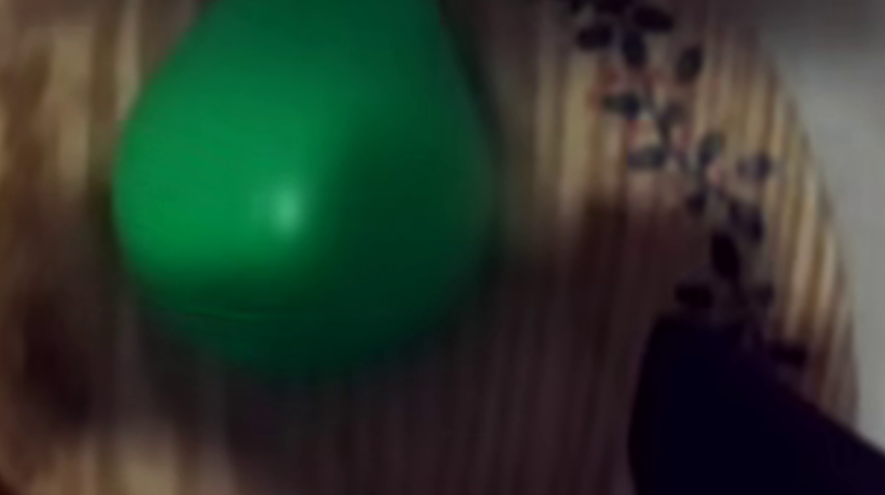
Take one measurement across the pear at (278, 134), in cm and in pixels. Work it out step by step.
Real size ≈ 6.3 cm
Endpoints: (114, 185), (467, 77)
Size in pixels = √((467 − 114)² + (185 − 77)²) = 369 px
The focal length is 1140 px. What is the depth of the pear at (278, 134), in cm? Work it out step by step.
Depth = focal length × real size ÷ size in pixels = 1140 × 6.3 ÷ 369 = 19.5 cm
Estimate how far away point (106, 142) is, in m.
0.237
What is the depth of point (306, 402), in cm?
22.6
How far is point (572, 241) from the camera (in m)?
0.212
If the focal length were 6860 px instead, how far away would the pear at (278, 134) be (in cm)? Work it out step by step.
Depth = focal length × real size ÷ size in pixels = 6860 × 6.3 ÷ 369 = 117.1 cm
